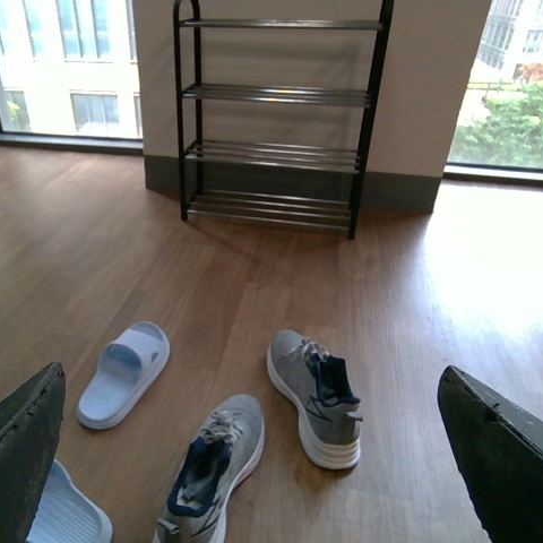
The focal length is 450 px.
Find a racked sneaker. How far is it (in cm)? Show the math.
Location: (226, 449)
Opposite edges: (185, 461), (237, 484)
Span in the image = √((237 - 185)² + (484 - 461)²) = 57 px
Real span ≈ 7.4 cm
Depth = focal length · real span / span in the image = 450 · 7.4 / 57 = 58.4 cm
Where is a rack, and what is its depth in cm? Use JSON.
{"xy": [253, 206], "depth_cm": 143.2}
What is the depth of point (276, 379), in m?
0.749
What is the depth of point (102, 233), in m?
1.288
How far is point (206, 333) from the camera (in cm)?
90.6
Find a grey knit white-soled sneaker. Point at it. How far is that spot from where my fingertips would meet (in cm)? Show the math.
Where the fingertips would meet: at (250, 377), depth ≈ 10.0 cm
Grey knit white-soled sneaker: at (311, 378), depth ≈ 68.0 cm
Ahead = object depth - fingertip depth = 68.0 - 10.0 = 58.0 cm
Right of the fingertips ≈ 13.8 cm
Down from the fingertips ≈ 13.1 cm
Total distance = √(ahead² + right² + down²) = √(58.0² + 13.8² + 13.1²) = 61.0 cm
